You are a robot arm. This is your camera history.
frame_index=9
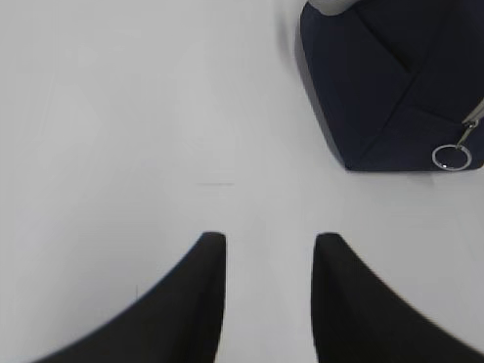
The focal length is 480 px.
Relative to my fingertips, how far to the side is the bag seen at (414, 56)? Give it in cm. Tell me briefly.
From here, 10.0 cm right.
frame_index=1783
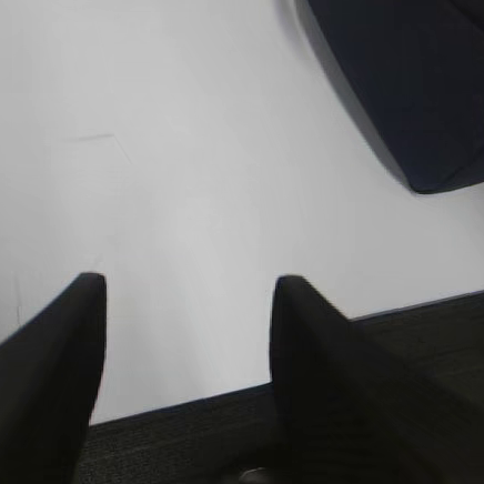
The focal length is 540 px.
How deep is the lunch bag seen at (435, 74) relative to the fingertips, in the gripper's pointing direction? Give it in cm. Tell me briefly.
About 23.9 cm.
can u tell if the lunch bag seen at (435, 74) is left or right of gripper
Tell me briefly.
Hmm, right.
